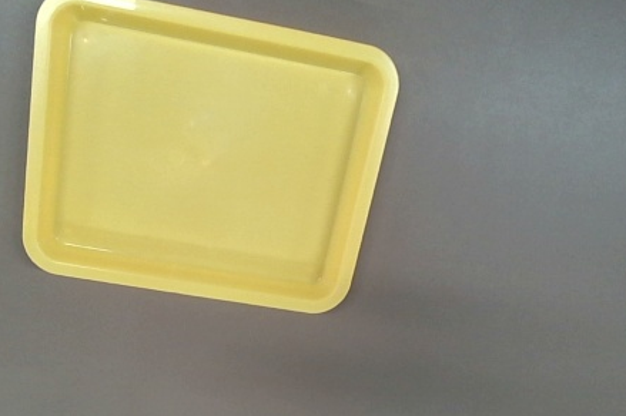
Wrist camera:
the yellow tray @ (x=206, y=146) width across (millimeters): 333
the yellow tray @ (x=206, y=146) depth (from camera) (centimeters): 54.9
